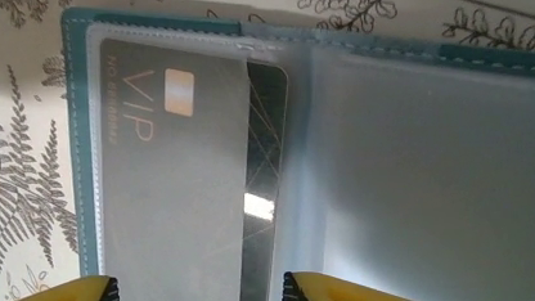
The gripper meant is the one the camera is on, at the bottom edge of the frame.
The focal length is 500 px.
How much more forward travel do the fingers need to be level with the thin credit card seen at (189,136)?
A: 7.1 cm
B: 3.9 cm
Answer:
B
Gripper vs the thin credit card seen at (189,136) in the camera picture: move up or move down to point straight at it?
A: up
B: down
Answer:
A
